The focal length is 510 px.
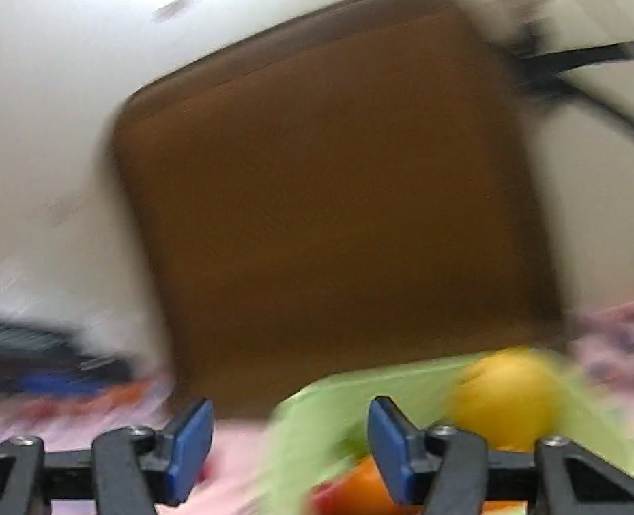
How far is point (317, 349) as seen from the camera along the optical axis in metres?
0.456

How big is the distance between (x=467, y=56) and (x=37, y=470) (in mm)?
399

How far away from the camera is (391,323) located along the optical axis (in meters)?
0.432

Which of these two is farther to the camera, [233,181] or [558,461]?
[233,181]

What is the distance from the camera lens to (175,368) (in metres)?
0.518

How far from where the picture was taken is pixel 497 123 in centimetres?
37.7

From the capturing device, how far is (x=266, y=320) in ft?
1.536

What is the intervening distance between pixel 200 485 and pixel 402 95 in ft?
1.083

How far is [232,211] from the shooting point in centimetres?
45.8

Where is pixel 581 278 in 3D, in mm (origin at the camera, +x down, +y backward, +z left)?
(15, -399, -230)

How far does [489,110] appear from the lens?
377mm

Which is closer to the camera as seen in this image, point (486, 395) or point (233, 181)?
point (486, 395)

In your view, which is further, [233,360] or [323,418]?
[233,360]

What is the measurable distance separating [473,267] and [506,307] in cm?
4.4

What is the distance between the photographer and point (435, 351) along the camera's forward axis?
42.2 centimetres

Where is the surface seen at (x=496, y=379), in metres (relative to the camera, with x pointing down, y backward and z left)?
(0.069, -0.273, -0.104)

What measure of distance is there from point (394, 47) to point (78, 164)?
0.357 meters
